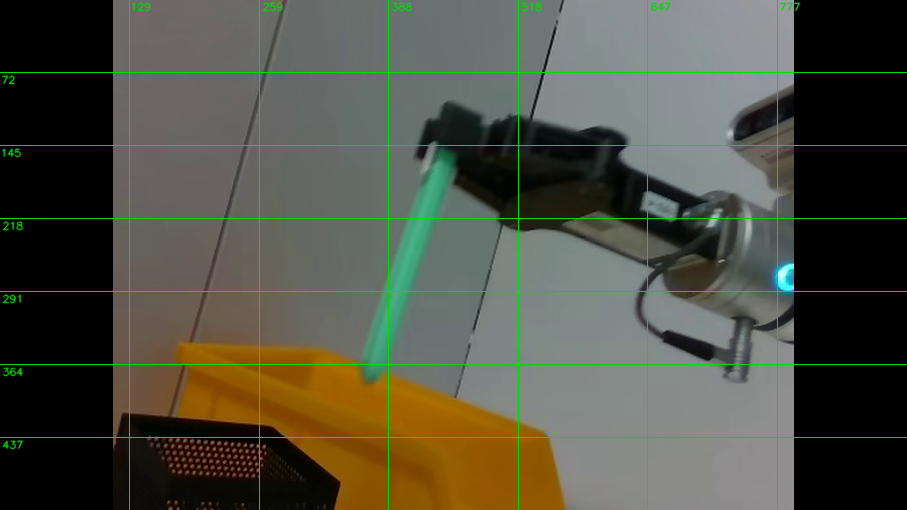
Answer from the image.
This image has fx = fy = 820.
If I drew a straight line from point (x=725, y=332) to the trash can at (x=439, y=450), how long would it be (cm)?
46.4 cm.

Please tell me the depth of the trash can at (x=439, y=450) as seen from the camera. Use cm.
39.4 cm.

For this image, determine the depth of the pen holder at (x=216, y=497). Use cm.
30.3 cm.

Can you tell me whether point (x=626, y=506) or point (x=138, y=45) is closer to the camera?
Point (x=138, y=45).

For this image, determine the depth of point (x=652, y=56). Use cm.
83.0 cm.

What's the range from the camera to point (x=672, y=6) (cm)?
82.6 cm.

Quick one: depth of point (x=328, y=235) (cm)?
61.8 cm.

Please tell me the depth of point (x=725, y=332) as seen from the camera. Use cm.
78.0 cm.

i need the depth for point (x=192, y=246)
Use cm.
50.2 cm.

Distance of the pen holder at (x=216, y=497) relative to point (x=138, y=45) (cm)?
25.6 cm.

